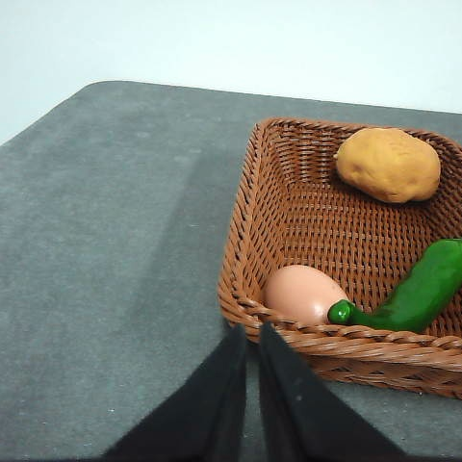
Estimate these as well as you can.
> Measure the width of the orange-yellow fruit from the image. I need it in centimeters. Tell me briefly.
About 6.3 cm.
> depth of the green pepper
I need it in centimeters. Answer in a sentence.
It's about 27.2 cm away.
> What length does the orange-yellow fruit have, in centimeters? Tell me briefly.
Somewhere around 9.1 cm.
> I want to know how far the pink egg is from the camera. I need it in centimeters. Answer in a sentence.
It's roughly 24.8 cm from the lens.
